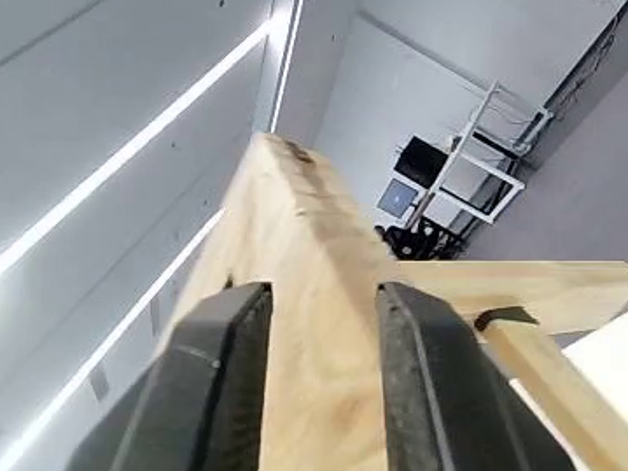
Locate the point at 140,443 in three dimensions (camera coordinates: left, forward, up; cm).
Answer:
(1.9, 5.7, -2.3)

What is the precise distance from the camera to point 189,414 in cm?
6.0

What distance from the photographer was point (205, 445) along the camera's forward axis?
0.190ft

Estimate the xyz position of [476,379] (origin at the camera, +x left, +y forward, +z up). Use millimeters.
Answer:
(-20, 65, -18)

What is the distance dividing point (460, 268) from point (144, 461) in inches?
6.29

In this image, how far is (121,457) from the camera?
5.6cm

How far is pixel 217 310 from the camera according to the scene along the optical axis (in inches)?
3.02

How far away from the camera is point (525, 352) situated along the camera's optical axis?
7.60 inches

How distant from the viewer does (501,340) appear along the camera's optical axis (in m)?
0.201

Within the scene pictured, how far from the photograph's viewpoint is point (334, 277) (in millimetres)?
134

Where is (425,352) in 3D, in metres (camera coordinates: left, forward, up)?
(-0.015, 0.068, -0.015)

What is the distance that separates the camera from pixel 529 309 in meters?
0.210

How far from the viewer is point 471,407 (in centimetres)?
6.1
